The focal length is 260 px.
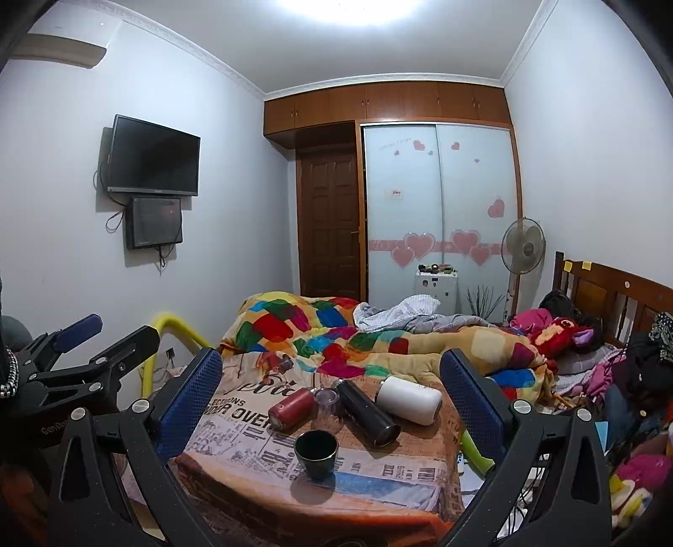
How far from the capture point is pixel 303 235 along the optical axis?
3.221 metres

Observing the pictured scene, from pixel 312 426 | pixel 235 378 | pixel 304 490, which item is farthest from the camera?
pixel 235 378

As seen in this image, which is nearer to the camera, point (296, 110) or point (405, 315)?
point (405, 315)

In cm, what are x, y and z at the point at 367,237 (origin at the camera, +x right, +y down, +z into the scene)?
(36.6, -38.2, 238.6)

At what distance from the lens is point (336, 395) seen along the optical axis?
0.507m

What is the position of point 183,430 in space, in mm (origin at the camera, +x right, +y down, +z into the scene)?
(-59, 62, 80)

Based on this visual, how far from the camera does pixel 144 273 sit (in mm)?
1245

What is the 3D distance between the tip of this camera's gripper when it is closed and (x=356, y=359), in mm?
871

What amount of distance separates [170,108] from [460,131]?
7.837ft

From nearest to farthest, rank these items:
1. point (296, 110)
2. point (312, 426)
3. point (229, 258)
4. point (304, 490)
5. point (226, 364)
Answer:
point (304, 490)
point (312, 426)
point (226, 364)
point (229, 258)
point (296, 110)

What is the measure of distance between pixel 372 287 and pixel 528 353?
1802mm

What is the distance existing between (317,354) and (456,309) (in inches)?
66.70

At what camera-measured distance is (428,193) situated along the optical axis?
84.01 inches

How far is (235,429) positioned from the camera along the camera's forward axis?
1.623ft

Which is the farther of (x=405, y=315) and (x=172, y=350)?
(x=172, y=350)

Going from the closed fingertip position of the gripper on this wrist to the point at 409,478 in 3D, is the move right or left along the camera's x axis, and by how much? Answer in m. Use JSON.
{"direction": "right", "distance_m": 0.144}

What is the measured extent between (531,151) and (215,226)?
105.61 inches

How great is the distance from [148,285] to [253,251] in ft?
4.111

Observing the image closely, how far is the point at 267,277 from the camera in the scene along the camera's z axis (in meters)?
2.731

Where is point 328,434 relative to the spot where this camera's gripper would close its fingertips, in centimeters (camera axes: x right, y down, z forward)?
(0.0, 22.8, 25.6)

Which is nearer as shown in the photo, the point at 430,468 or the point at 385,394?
the point at 430,468

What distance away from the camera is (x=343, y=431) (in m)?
0.487

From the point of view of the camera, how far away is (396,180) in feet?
7.234

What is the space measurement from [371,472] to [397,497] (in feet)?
0.245

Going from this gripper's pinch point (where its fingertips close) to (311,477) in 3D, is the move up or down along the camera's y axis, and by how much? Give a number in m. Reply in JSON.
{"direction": "down", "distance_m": 0.323}

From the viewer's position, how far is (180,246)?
1528 millimetres

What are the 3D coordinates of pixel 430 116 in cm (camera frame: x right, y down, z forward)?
(94.3, -149.1, 193.3)
